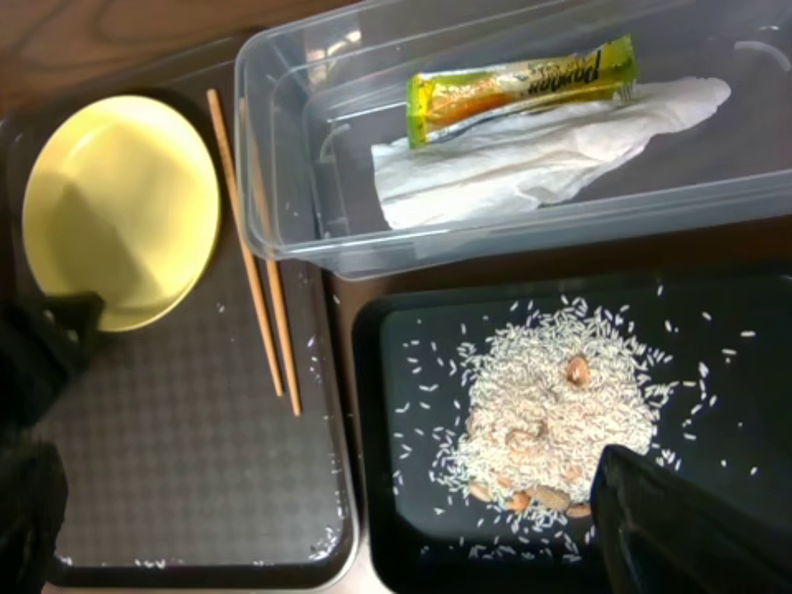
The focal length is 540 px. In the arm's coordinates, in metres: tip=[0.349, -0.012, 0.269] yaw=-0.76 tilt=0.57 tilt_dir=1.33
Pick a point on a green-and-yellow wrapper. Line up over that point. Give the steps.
Green-and-yellow wrapper: pixel (456, 98)
Spot straight below the gripper: (449, 371)
Error right in the picture: about 0.009 m
Error up in the picture: about 0.171 m
Picture right, in the arm's axes = (cos(yaw), sin(yaw)) = (cos(-0.76), sin(-0.76)) = (0.725, -0.689)
Picture up, in the arm's axes = (-sin(yaw), cos(yaw)) = (0.689, 0.725)
Move = error right * picture right + error up * picture up = 0.009 * (0.725, -0.689) + 0.171 * (0.689, 0.725) = (0.124, 0.118) m
Target = tip + move = (0.349, -0.012) + (0.124, 0.118) = (0.473, 0.106) m
Distance to move = sqrt(0.124^2 + 0.118^2) = 0.171 m
Lined up before moving (within 0.02 m)? 0.171 >= 0.02, so no
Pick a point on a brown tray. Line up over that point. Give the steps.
Brown tray: pixel (212, 479)
Spot straight below the gripper: (449, 371)
Error right in the picture: about -0.176 m
Error up in the picture: about -0.087 m
Picture right, in the arm's axes = (cos(yaw), sin(yaw)) = (cos(-0.76), sin(-0.76)) = (0.725, -0.689)
Picture up, in the arm's axes = (-sin(yaw), cos(yaw)) = (0.689, 0.725)
Move = error right * picture right + error up * picture up = -0.176 * (0.725, -0.689) + (-0.087) * (0.689, 0.725) = (-0.188, 0.058) m
Target = tip + move = (0.349, -0.012) + (-0.188, 0.058) = (0.161, 0.046) m
Distance to move = sqrt((-0.188)^2 + 0.058^2) = 0.197 m
Lined up before moving (within 0.02 m)? 0.197 >= 0.02, so no
